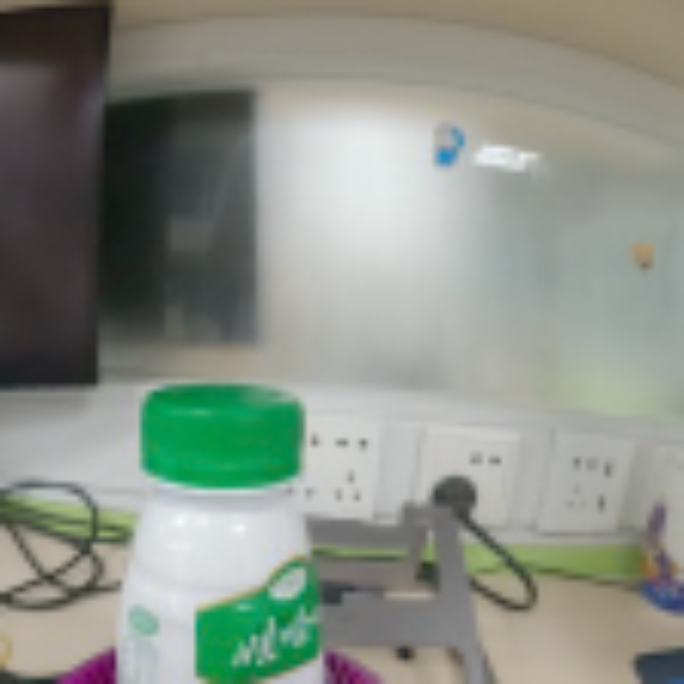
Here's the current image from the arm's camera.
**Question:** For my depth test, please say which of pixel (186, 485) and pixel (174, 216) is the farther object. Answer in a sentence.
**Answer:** Pixel (174, 216) is further away.

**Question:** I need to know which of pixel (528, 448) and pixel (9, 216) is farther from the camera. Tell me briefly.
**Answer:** Probably pixel (528, 448).

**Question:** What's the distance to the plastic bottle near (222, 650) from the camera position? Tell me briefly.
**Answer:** 8.7 centimeters, roughly.

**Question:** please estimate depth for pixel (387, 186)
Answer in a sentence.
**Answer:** It's about 42.9 centimeters away.

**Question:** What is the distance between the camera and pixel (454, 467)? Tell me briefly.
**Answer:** 43.0 centimeters.

